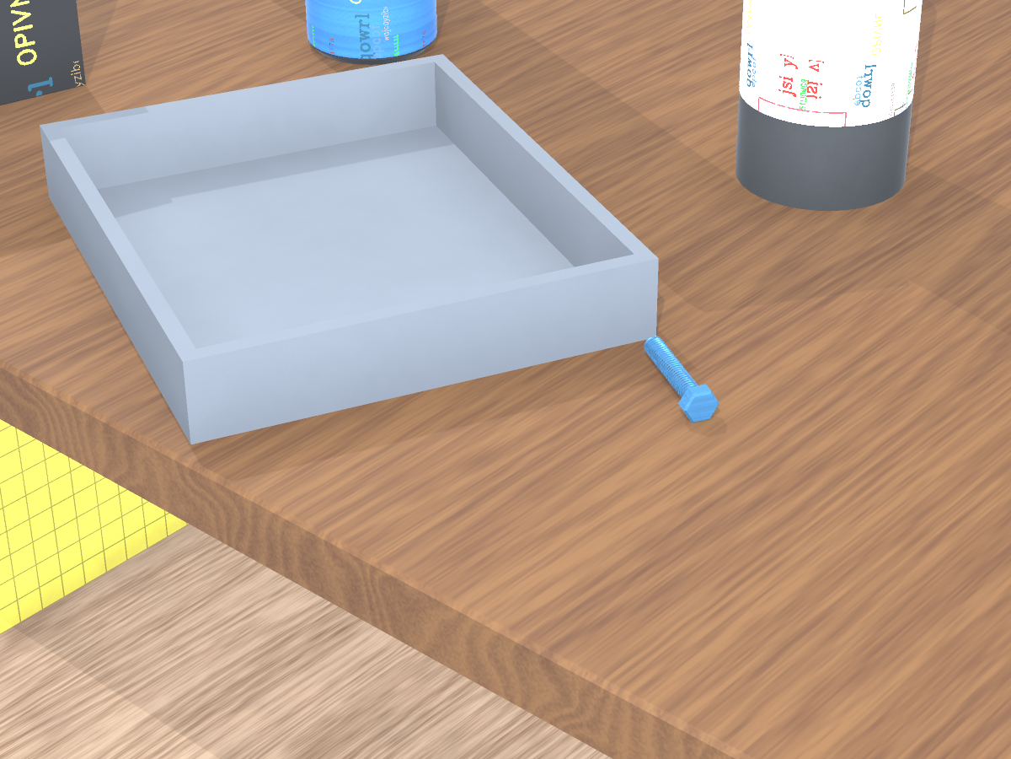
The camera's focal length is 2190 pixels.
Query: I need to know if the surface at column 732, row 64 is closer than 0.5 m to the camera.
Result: No.
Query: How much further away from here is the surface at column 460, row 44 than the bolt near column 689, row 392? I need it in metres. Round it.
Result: 0.32
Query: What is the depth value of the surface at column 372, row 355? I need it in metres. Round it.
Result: 0.81
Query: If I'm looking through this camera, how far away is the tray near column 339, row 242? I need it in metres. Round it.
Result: 0.93
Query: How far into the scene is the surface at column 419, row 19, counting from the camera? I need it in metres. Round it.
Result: 1.09
